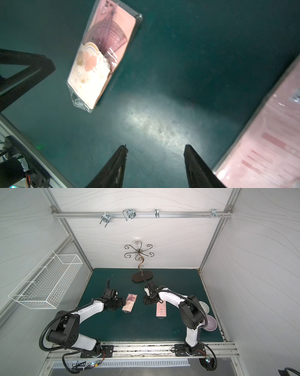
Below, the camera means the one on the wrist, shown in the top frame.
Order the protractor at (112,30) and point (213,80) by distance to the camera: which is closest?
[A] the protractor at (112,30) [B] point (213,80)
B
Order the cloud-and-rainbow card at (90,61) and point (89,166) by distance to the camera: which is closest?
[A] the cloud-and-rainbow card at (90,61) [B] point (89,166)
A
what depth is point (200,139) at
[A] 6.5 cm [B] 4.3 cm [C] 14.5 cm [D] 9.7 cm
C
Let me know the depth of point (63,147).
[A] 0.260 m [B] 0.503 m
A
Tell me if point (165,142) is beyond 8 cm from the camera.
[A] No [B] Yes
B
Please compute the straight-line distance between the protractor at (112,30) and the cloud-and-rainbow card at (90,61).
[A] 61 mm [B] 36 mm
A
